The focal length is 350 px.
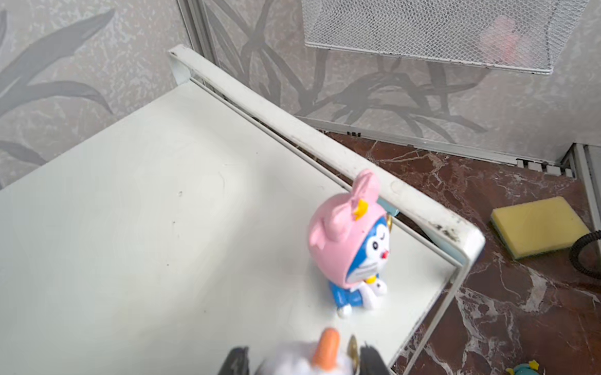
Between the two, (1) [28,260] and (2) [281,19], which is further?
(2) [281,19]

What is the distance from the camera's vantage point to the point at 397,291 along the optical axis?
13.8 cm

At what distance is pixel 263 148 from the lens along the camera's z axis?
0.19m

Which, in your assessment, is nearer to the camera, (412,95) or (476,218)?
(476,218)

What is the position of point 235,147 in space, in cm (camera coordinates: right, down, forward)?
(-3.6, -2.2, 19.4)

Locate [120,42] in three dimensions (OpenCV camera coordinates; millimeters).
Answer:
(-286, -217, 547)

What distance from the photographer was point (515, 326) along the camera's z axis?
1.458 ft

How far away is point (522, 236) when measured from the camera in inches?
19.48

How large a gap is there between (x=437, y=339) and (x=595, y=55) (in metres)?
0.46

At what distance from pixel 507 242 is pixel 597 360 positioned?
156mm

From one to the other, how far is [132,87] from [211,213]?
51.9 centimetres

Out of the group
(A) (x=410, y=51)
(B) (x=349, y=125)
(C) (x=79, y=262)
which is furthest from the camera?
(B) (x=349, y=125)

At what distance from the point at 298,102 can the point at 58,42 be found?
1.442 feet

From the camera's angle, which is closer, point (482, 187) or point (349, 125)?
point (482, 187)

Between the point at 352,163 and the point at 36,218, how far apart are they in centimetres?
15.8

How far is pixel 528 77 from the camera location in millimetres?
557

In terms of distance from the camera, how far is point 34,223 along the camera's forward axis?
6.83 inches

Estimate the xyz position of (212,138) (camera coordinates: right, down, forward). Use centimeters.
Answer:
(-5.0, -2.7, 19.9)

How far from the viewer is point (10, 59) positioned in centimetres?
41.2

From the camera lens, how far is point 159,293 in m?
0.15

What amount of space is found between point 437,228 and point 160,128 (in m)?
0.17

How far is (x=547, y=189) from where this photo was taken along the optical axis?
1.840 ft

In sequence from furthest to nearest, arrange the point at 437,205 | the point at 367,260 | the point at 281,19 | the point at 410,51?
the point at 281,19 > the point at 410,51 > the point at 437,205 > the point at 367,260
